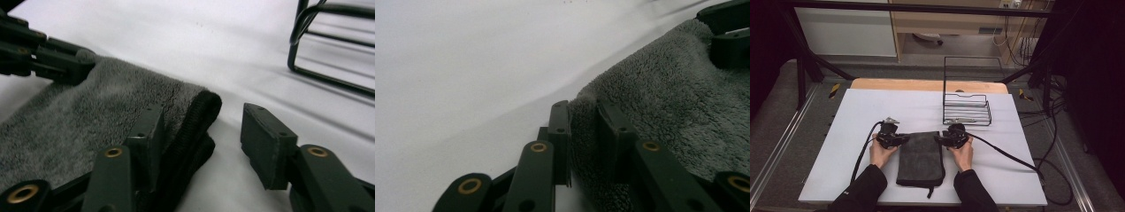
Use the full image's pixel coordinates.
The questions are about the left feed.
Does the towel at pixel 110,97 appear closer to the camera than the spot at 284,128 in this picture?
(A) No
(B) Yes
(A)
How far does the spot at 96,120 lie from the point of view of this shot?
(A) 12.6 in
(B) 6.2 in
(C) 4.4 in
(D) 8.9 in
(C)
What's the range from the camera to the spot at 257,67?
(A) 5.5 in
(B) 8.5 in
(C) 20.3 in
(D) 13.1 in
(A)
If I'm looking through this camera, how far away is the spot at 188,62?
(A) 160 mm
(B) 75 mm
(A)
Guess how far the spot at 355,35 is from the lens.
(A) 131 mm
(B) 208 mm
(A)
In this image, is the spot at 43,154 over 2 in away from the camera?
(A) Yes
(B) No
(A)
